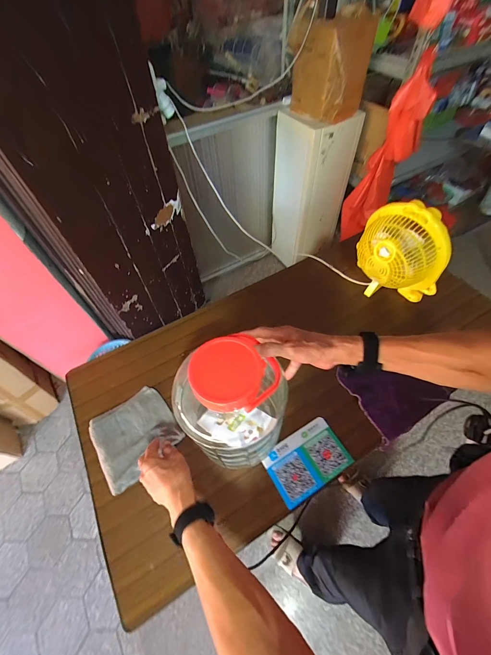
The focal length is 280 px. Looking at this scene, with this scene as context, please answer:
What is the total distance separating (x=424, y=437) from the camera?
50.46 inches

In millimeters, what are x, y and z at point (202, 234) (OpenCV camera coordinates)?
(-240, -525, 1555)

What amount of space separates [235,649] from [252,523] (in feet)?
1.040

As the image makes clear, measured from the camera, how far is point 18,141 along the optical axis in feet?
2.216

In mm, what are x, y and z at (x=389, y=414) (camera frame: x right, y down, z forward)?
(349, 211, 665)

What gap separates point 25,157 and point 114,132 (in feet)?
0.878

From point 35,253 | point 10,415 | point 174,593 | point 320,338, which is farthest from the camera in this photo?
point 10,415

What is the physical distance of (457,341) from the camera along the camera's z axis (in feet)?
1.238

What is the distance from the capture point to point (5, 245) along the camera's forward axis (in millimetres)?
870

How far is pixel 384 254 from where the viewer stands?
0.720m

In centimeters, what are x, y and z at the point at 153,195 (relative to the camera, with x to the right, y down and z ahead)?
(-35.6, -51.5, 107.2)

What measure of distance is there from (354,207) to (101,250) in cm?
135.4

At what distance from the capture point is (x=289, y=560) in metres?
1.040

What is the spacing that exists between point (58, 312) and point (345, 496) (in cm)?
144.7

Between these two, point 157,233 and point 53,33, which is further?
point 157,233

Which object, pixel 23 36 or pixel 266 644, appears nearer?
pixel 266 644

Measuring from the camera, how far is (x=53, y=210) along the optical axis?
80.6 centimetres

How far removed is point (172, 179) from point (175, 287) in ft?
1.680

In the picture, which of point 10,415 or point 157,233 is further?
point 10,415

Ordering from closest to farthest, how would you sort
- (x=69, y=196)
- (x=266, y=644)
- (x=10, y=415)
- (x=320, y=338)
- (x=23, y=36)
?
(x=266, y=644), (x=320, y=338), (x=23, y=36), (x=69, y=196), (x=10, y=415)

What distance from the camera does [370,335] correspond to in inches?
16.58

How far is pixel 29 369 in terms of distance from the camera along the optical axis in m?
1.228

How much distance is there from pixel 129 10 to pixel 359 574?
1.531 m
